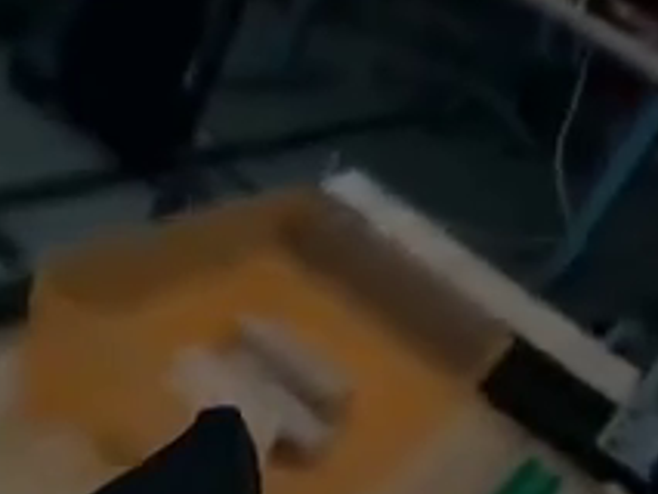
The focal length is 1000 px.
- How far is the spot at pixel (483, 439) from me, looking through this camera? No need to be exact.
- 65 cm
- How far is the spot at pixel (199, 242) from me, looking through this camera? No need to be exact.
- 63 cm
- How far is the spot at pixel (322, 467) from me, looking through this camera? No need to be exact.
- 55 cm
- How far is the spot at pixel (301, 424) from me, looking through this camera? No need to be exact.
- 55 cm
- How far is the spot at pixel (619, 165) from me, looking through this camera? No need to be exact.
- 297 cm
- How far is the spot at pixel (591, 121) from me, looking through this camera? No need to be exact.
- 334 cm
